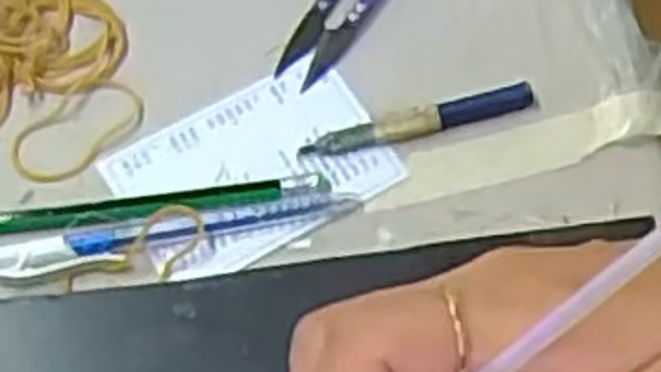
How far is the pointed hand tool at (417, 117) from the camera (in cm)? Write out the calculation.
Edge pixels: (298, 153), (533, 93)
Real size parallel to the image plane ≈ 8.9 cm
Size in the image = √((533 − 298)² + (153 − 93)²) = 243 px
Focal length ≈ 1150 px
Distance = focal length × real size ÷ size in the image = 1150 × 8.9 ÷ 243 = 42.1 cm
